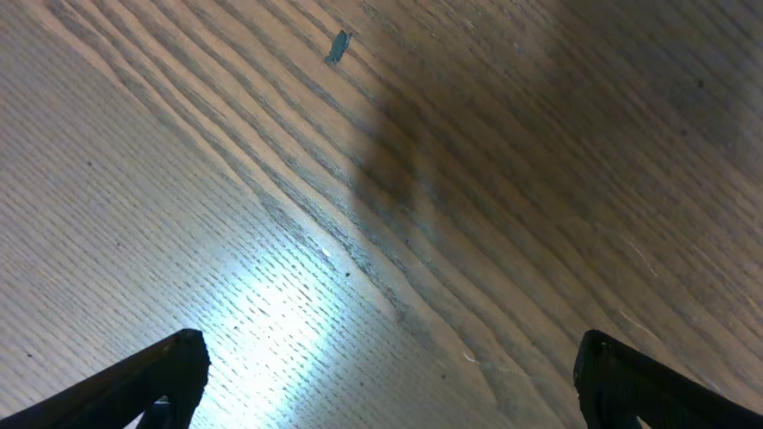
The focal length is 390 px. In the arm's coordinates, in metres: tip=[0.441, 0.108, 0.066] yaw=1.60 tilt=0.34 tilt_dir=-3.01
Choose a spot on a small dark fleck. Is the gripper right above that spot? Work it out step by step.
Small dark fleck: at (340, 43)
Spot straight below the gripper: (388, 268)
Gap right in the image ≈ -0.021 m
Gap up in the image ≈ 0.098 m
Image right, in the arm's axes = (cos(yaw), sin(yaw)) = (cos(1.60), sin(1.60)) = (-0.029, 1.000)
Image up, in the arm's axes = (-sin(yaw), cos(yaw)) = (-1.000, -0.029)
Move = gap right * image right + gap up * image up = -0.021 * (-0.029, 1.000) + 0.098 * (-1.000, -0.029) = (-0.097, -0.024) m
Goal = tip + move = (0.441, 0.108) + (-0.097, -0.024) = (0.344, 0.084) m
Length of the move = sqrt((-0.097)^2 + (-0.024)^2) = 0.100 m
Lined up (within 0.02 m)? 0.100 >= 0.02, so no
